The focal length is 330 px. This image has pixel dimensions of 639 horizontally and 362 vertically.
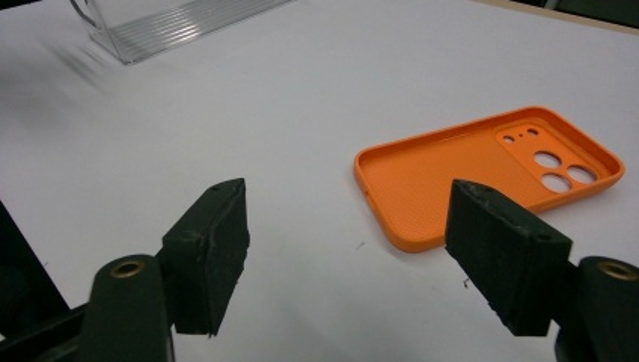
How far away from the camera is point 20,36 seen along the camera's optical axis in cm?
35.8

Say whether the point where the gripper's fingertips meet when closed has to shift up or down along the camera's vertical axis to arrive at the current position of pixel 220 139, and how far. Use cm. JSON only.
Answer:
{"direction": "up", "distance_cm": 3.6}

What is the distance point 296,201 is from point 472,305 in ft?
0.357

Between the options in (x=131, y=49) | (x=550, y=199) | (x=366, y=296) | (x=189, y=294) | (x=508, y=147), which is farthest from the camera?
(x=131, y=49)

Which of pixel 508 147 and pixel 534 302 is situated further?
pixel 508 147

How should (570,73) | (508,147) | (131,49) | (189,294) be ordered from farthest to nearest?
(131,49) > (570,73) > (508,147) > (189,294)

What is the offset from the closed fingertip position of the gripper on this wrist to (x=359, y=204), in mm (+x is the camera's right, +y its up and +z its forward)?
(16, -8, 87)

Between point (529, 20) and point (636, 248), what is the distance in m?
0.299

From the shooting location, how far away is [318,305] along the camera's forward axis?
158 millimetres

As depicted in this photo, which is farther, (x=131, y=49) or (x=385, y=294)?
(x=131, y=49)

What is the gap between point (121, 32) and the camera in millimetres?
360

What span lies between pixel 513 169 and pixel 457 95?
0.089 meters

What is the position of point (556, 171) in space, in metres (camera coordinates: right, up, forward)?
(0.153, 0.006, 0.209)

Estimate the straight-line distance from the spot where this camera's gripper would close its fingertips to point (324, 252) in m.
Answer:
0.073

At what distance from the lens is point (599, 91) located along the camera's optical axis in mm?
273

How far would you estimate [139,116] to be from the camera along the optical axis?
0.853 ft

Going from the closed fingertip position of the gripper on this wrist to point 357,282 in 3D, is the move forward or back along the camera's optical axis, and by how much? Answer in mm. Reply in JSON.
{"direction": "forward", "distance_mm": 53}

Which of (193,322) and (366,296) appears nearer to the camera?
(193,322)

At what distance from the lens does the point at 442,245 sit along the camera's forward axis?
0.583ft

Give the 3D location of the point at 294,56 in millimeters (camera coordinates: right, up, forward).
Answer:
(-24, 122, 322)

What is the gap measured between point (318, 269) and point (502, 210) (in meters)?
0.108

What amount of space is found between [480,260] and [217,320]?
0.067 metres

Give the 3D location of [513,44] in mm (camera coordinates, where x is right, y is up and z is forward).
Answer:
(198, 138, 331)

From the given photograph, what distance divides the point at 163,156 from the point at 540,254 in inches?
8.92

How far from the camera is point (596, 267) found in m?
0.065

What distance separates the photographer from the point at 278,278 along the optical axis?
167mm

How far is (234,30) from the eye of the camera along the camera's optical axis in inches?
14.21
